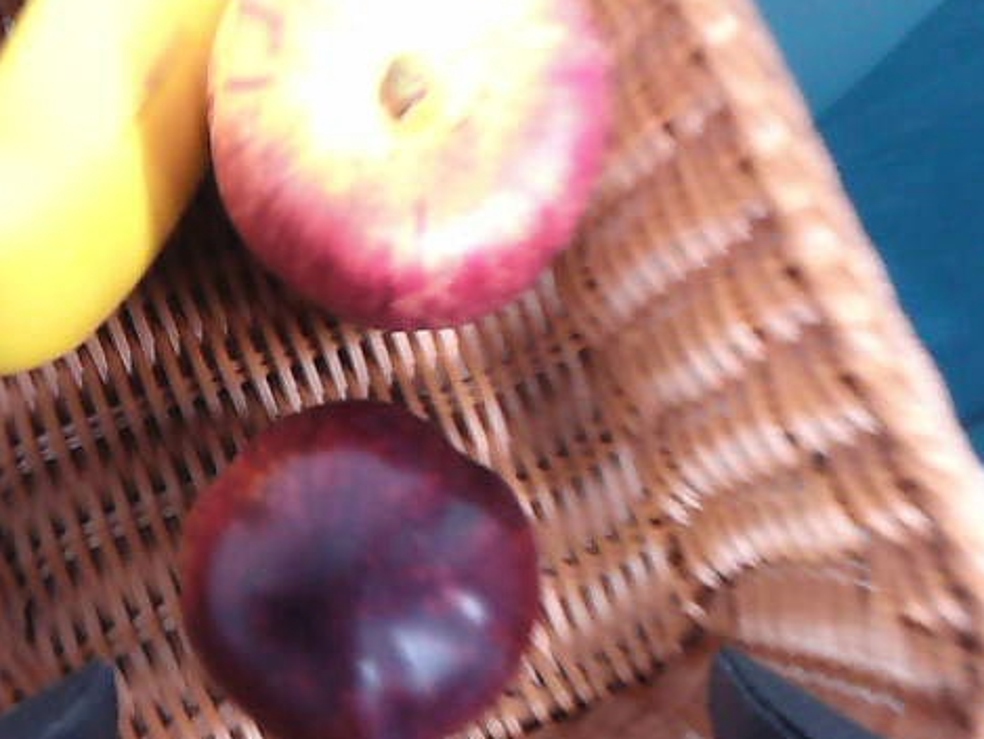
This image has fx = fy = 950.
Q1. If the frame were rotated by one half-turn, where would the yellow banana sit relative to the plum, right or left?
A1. right

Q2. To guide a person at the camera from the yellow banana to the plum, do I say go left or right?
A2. right

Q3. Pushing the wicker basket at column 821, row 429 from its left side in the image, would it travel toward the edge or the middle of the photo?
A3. the edge

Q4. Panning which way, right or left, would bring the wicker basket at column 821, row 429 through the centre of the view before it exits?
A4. right

